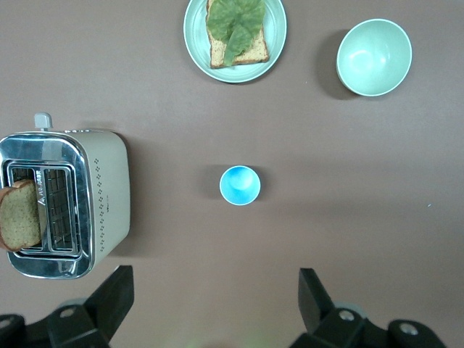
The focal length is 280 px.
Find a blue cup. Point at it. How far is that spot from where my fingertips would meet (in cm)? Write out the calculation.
Where the fingertips would meet: pixel (216, 283), depth ~ 16.4 cm
Blue cup: pixel (239, 184), depth ~ 60.8 cm
Forward = object depth - fingertip depth = 60.8 - 16.4 = 44.4 cm
Right of the fingertips ~ 2.2 cm
Down from the fingertips ~ -4.6 cm
Straight-line distance = sqrt(forward**2 + right**2 + down**2) = sqrt(44.4**2 + 2.2**2 + (-4.6)**2) = 44.7 cm
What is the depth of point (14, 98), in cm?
59.8
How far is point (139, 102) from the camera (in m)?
0.592
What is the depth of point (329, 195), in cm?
61.4
